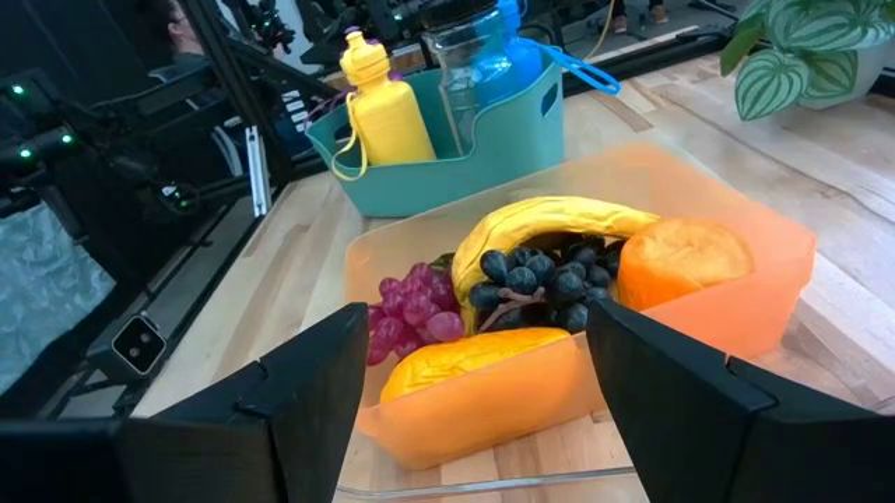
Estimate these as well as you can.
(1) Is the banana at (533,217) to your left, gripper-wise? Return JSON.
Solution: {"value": false}
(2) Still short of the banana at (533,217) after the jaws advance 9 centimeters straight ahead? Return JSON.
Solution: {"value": true}
